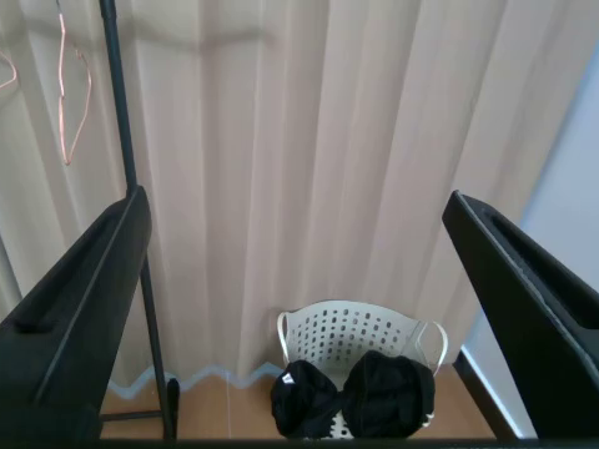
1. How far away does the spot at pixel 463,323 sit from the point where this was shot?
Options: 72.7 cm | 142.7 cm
142.7 cm
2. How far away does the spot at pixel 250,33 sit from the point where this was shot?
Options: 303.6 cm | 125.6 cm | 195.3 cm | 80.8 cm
80.8 cm
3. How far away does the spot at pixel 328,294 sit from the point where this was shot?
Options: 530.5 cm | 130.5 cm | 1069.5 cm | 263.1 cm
130.5 cm
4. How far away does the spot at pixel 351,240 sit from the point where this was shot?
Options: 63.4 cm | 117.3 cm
117.3 cm
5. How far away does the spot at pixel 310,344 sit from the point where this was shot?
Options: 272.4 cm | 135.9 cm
135.9 cm
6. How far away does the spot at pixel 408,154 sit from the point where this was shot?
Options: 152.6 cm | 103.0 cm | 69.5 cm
103.0 cm
